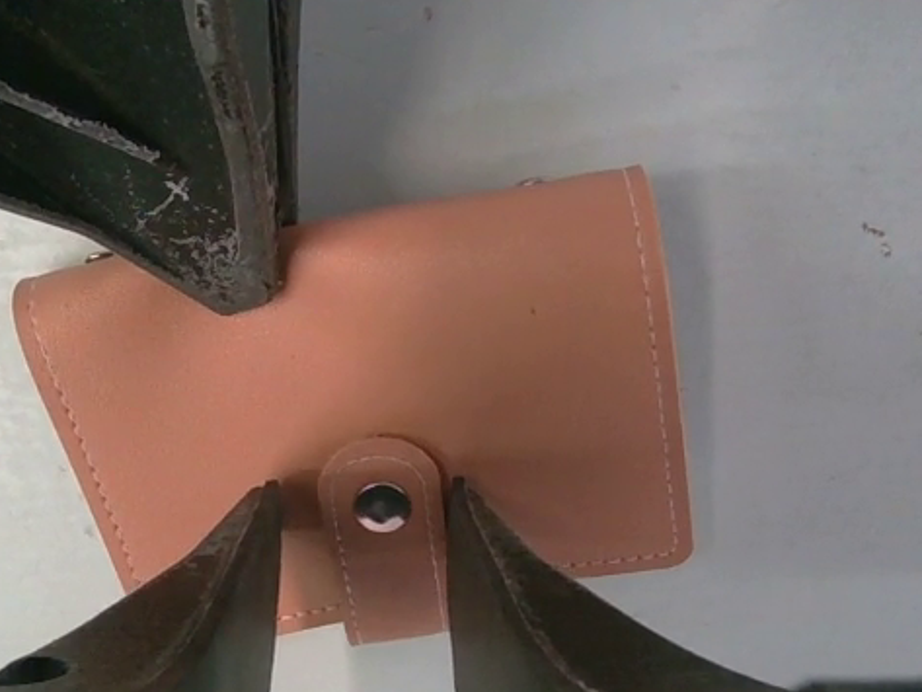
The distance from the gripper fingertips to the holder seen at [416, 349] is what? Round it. 3 cm in a straight line.
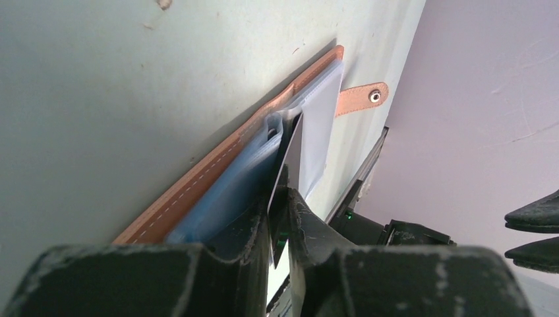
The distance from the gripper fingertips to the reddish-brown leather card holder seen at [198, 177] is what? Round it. 6 cm in a straight line.
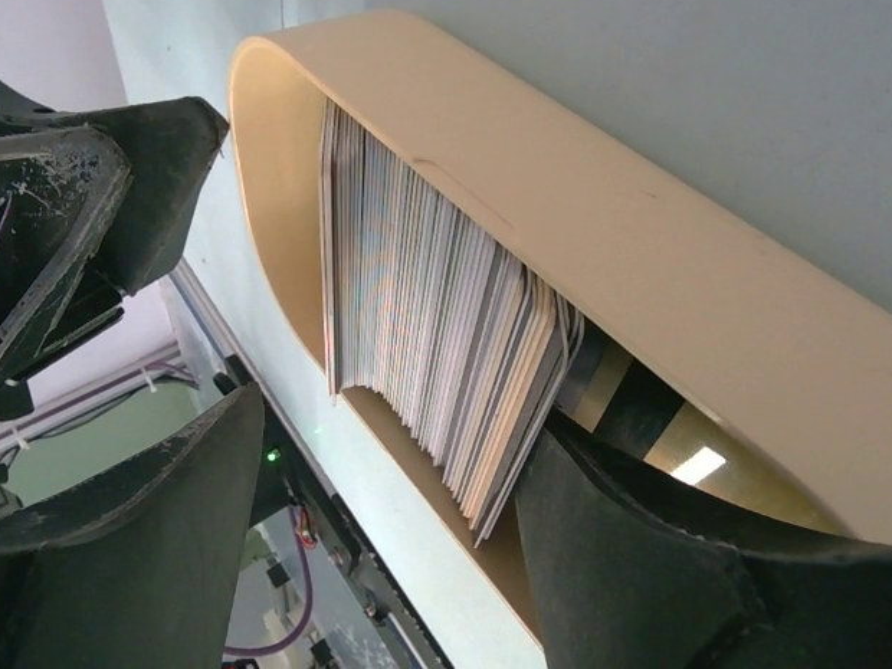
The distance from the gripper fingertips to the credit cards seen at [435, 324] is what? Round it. 2 cm in a straight line.
